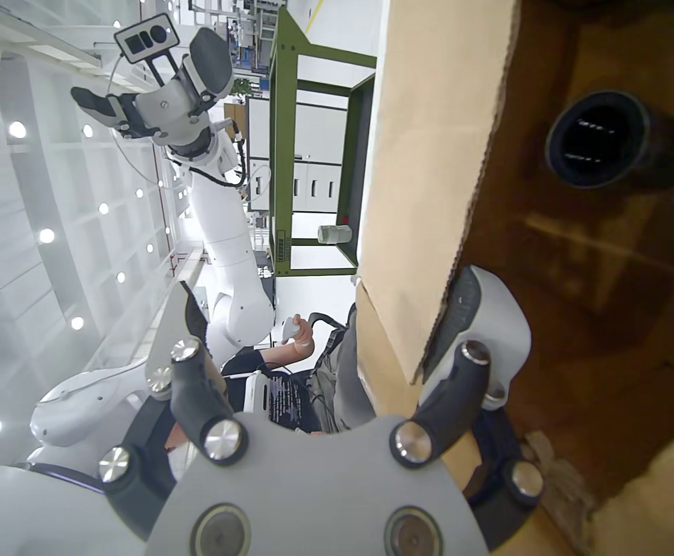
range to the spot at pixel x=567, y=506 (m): 0.08
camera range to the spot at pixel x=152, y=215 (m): 6.42
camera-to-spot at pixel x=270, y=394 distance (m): 0.77
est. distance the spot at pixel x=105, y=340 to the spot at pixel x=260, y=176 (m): 5.26
